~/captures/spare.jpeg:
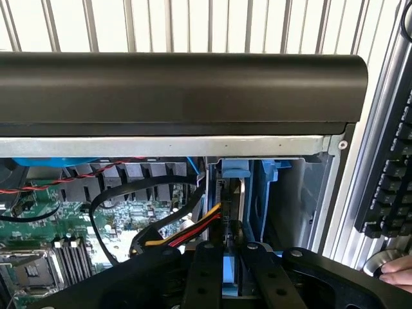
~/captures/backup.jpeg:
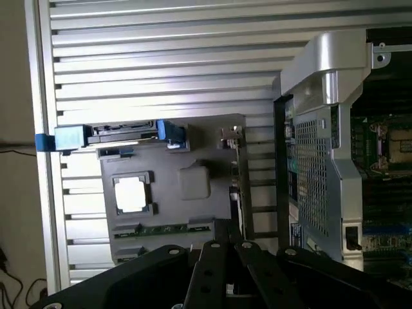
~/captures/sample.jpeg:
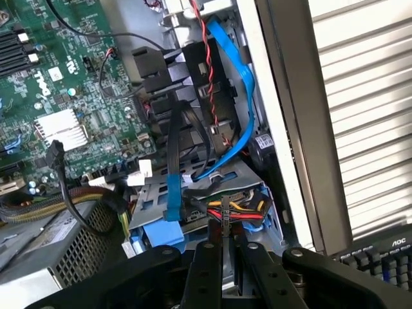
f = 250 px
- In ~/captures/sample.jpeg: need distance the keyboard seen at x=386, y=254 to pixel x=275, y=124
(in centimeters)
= 37
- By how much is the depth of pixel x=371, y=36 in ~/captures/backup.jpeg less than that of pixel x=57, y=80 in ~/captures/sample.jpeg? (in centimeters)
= 9
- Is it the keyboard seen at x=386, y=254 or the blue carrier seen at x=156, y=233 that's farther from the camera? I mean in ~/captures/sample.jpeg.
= keyboard
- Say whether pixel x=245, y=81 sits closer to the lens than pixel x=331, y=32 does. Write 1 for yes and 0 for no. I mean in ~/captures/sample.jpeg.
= 1
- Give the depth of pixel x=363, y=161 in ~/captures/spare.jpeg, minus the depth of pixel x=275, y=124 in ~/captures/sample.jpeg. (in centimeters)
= 16
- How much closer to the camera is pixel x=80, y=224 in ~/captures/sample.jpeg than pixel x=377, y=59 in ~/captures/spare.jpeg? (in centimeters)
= 4
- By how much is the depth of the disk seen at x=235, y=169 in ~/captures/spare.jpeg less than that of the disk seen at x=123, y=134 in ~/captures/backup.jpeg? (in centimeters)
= 8
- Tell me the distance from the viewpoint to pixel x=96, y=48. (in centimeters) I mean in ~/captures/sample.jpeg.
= 28
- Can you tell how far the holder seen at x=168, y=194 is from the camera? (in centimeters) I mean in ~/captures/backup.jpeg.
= 37
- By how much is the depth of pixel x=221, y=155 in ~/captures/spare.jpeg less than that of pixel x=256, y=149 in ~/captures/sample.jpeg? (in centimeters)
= 8
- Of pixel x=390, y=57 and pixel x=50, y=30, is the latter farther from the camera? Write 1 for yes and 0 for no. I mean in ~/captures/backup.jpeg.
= 1
